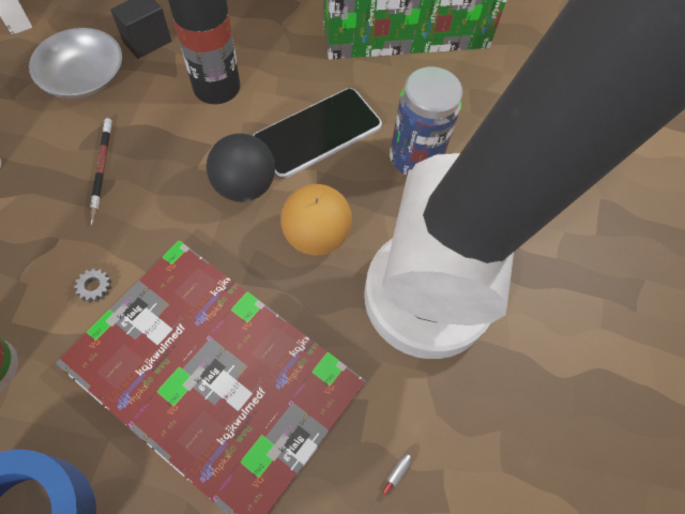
Prompt: I'd like the distance from the camera to the surface at x=673, y=130. Report lengths in inches. Use a full sentence.
Response: The surface at x=673, y=130 lies at roughly 28.8 inches from the camera.

Prompt: Which is at less depth: the block at x=141, y=26 or the jar at x=425, y=117? Use a full sentence.
Response: Comparing the block at x=141, y=26 with the jar at x=425, y=117, the nearer to the camera is the jar.

Prompt: Please identify which of the surface at x=358, y=120 and the ball at x=240, y=167 is nearest the camera. Use a full sentence.
Response: Weighing the surface at x=358, y=120 against the ball at x=240, y=167 for camera distance, the nearer is the ball at x=240, y=167.

Prompt: Compare the depth of the surface at x=123, y=274 and the surface at x=241, y=17. Which is farther? Use a full sentence.
Response: Comparing the surface at x=123, y=274 with the surface at x=241, y=17, the object at greater depth is the surface at x=241, y=17.

Prompt: Would you say the bowl at x=76, y=63 or the surface at x=581, y=398 is farther from the camera? Use a full sentence.
Response: For the bowl at x=76, y=63 versus the surface at x=581, y=398, the deeper object is the bowl at x=76, y=63.

Prompt: Which has more distance from the camera: the surface at x=204, y=12 or the surface at x=138, y=39? Use a full sentence.
Response: Between the surface at x=204, y=12 and the surface at x=138, y=39, the one that lies farther from the camera is the surface at x=138, y=39.

Prompt: Distance of the ball at x=240, y=167 relative to the bowl at x=76, y=63? Report lengths in inches. Reply in plain English.
Response: Straight-line distance, the bowl at x=76, y=63 to the ball at x=240, y=167: 12.1 inches.

